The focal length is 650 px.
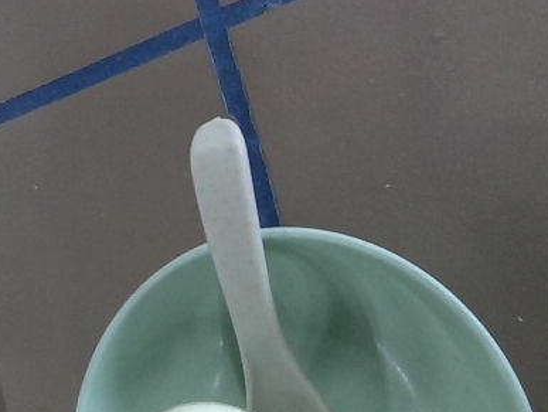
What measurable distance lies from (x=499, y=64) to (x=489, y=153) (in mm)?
33

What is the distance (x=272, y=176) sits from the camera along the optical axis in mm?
260

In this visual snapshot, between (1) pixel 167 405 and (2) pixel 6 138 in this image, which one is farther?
(2) pixel 6 138

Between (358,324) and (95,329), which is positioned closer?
(358,324)

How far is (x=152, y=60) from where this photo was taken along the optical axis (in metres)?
0.28

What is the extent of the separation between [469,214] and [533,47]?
0.210 feet

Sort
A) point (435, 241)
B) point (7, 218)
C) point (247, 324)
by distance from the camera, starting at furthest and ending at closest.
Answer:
point (7, 218)
point (435, 241)
point (247, 324)

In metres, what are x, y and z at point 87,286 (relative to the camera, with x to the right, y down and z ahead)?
(-0.080, 0.035, 0.276)

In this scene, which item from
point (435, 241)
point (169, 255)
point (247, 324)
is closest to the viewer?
point (247, 324)

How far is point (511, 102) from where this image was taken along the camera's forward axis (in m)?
0.24

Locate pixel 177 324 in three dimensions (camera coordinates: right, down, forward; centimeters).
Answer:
(-3.4, 4.2, 23.1)

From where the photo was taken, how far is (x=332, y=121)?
25.7 cm

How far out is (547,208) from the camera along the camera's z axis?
236 mm

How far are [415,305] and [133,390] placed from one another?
10.2 cm

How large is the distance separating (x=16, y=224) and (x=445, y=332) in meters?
0.19

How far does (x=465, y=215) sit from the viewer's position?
0.793 feet

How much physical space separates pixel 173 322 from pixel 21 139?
125mm

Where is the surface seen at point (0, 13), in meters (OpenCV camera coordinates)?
(-0.130, -0.092, 0.302)

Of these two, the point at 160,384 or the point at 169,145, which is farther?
the point at 169,145

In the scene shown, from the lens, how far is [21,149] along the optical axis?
29.1 cm

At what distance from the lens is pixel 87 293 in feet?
0.90

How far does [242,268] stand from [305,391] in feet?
0.19

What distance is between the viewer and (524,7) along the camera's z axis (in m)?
0.24
